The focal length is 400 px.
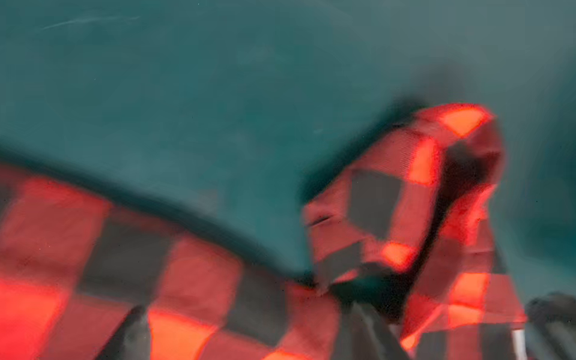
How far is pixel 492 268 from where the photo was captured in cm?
30.3

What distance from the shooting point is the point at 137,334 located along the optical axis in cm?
9.2

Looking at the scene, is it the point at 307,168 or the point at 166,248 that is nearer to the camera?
the point at 166,248

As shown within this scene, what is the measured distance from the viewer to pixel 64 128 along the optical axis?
0.189 metres

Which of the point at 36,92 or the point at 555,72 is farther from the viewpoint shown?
the point at 555,72

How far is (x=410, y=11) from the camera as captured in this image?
26.2cm

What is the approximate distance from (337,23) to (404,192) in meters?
0.107

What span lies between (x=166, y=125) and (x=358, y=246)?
0.448 ft

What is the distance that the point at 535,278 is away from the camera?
0.380 metres

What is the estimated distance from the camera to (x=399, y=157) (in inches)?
10.19

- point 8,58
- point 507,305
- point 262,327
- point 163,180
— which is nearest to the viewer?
point 8,58

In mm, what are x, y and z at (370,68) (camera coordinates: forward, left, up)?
(258, -52, 68)

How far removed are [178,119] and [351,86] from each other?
0.111 meters

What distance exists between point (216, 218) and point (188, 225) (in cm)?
1.7

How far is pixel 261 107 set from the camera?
0.759 feet

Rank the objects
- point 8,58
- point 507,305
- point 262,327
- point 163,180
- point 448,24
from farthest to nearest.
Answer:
point 507,305 > point 448,24 > point 262,327 > point 163,180 > point 8,58

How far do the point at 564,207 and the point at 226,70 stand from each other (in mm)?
323

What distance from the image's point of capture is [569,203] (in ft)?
1.247

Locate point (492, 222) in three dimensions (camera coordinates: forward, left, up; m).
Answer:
(0.342, -0.158, -0.028)

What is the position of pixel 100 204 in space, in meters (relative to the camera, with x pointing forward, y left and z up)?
(0.202, 0.097, -0.011)

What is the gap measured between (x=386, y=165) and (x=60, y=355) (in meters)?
0.201

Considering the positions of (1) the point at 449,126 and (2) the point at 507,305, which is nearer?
(1) the point at 449,126

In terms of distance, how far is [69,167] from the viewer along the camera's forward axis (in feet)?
0.639
